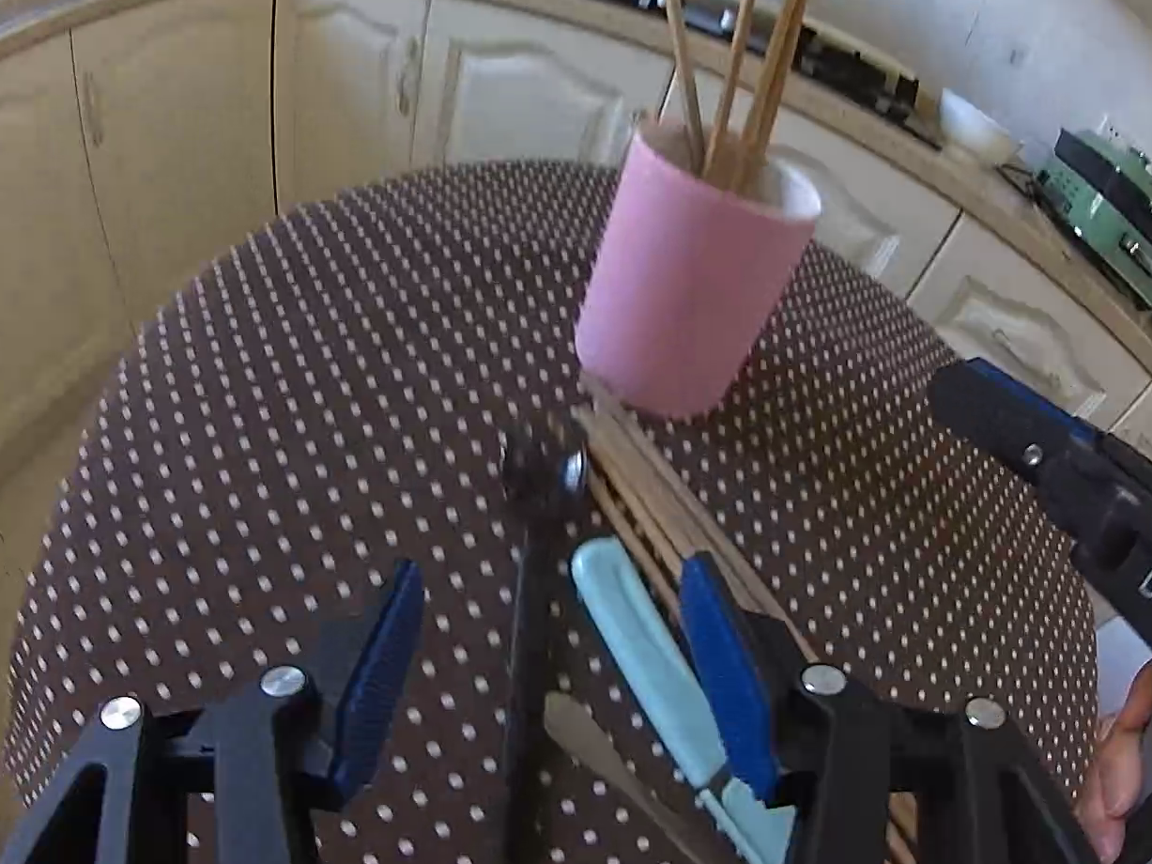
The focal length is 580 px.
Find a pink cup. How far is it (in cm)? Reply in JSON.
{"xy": [693, 270], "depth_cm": 20.3}
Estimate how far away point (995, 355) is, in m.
0.613
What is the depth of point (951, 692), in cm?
18.9
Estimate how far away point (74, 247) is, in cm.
73.0
